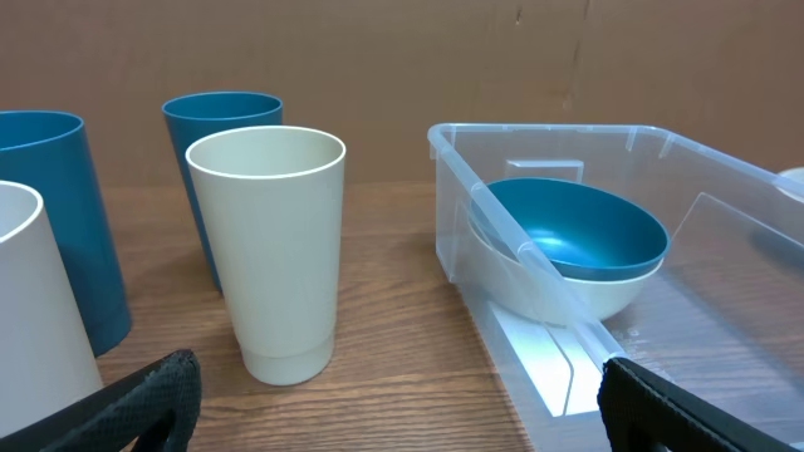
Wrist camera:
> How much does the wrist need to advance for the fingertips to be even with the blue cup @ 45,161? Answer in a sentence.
The remaining forward travel before the fingers are even with the blue cup @ 45,161 is 6.1 in.
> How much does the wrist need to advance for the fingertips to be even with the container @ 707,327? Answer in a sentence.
The remaining forward travel before the fingers are even with the container @ 707,327 is 8.7 in.
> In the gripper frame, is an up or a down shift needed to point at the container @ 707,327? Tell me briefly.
You'd move down.
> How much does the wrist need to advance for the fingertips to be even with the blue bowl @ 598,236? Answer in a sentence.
The remaining forward travel before the fingers are even with the blue bowl @ 598,236 is 11.5 in.
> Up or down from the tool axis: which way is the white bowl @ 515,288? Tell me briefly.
The gripper should go down.
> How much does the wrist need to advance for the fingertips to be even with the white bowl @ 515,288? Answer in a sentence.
The remaining forward travel before the fingers are even with the white bowl @ 515,288 is 6.0 in.
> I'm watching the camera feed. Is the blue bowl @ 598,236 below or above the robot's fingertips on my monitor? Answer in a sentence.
The blue bowl @ 598,236 appears above the robot's fingertips in the camera image.
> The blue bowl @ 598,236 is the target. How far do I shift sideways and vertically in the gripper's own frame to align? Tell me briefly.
You'd move 7.7 in to the right and 4.6 in down.
